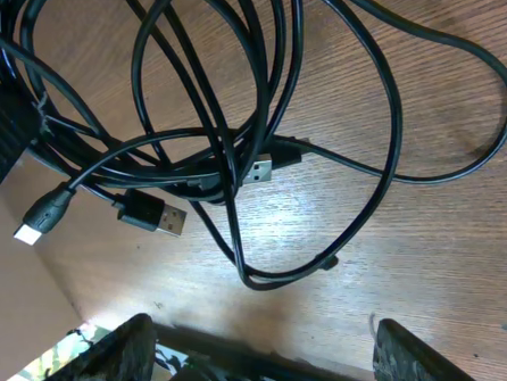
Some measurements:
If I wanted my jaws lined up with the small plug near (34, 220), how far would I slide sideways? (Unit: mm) left 96
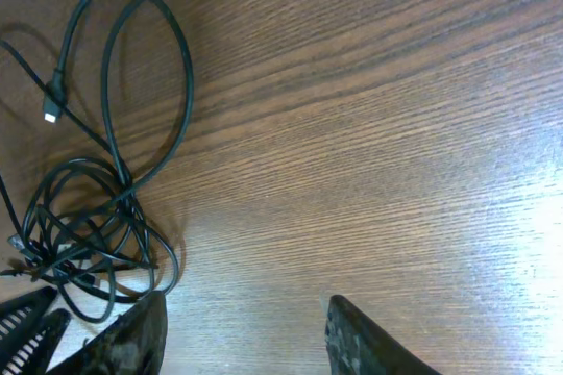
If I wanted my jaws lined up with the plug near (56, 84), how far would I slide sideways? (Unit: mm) left 131
